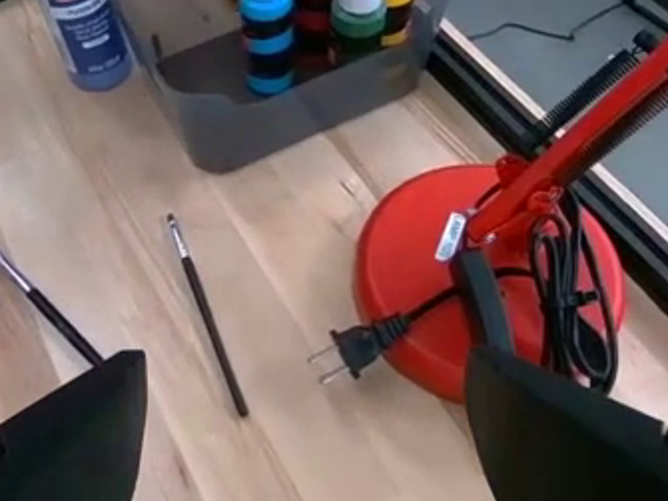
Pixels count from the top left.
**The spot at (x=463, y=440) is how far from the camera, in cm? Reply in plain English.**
The distance between the lens and the spot at (x=463, y=440) is 34.7 cm.

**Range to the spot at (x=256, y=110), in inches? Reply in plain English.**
Relative to the camera, the spot at (x=256, y=110) sits at a depth of 15.4 in.

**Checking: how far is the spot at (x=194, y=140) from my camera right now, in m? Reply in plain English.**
The camera sees the spot at (x=194, y=140) at a depth of 0.407 m.

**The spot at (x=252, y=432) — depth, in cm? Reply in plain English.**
Along the camera's viewing axis, the spot at (x=252, y=432) is 34.3 cm out.

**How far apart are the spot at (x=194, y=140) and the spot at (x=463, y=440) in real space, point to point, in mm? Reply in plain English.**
The spot at (x=463, y=440) lies at a distance from the spot at (x=194, y=140) of about 239 mm.

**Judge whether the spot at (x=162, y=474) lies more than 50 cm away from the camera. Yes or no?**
No

